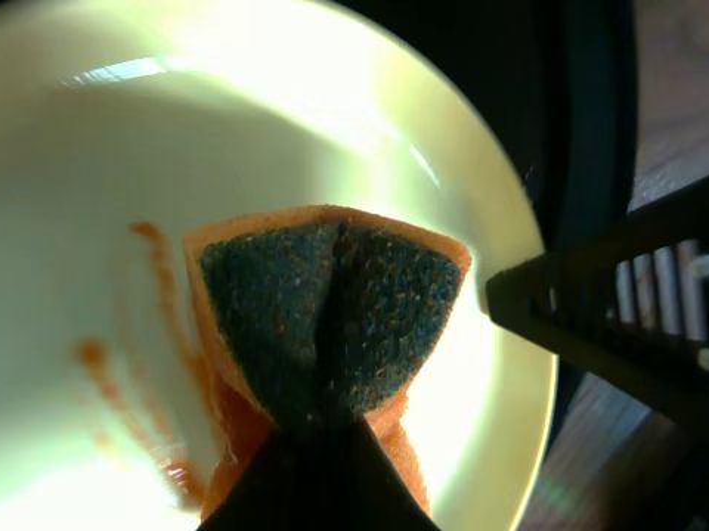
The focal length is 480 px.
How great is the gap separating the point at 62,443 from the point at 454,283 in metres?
0.094

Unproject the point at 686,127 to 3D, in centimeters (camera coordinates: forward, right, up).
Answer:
(25.0, 16.4, 6.9)

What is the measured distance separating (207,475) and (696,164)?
0.895ft

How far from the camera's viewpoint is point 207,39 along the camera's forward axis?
11.5 centimetres

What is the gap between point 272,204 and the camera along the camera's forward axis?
5.29 inches

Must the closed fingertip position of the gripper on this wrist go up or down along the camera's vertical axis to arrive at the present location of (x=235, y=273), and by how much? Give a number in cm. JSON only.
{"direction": "up", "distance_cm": 3.3}

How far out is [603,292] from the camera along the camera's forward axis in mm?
129

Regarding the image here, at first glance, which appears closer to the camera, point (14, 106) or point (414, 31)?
point (14, 106)

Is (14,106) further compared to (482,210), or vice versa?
(482,210)

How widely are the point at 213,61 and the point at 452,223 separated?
0.094 m

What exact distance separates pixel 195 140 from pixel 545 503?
20.2 centimetres

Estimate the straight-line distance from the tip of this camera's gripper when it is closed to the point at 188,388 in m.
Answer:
0.042

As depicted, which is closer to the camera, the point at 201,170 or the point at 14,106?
the point at 14,106

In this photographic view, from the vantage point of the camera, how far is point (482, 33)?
17.5cm

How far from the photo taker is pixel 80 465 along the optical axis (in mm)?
107

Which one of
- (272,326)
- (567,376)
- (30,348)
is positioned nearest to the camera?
(272,326)

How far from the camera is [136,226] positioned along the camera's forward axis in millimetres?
114

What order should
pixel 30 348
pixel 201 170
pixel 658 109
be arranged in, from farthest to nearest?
1. pixel 658 109
2. pixel 201 170
3. pixel 30 348

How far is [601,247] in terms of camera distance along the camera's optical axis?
12.8 cm

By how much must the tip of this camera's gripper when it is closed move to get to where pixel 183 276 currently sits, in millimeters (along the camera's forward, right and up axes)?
(25, -35, 31)

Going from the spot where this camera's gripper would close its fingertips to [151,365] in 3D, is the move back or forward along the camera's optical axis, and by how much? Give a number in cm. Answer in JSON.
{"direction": "forward", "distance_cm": 2.0}

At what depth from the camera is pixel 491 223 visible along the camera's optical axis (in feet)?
0.577

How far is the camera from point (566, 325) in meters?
0.138

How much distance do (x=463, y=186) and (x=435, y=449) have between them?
0.091 m

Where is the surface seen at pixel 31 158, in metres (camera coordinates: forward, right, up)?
(0.101, -0.072, 0.024)

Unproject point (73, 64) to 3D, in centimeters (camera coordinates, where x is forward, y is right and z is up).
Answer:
(10.1, -6.2, 4.5)
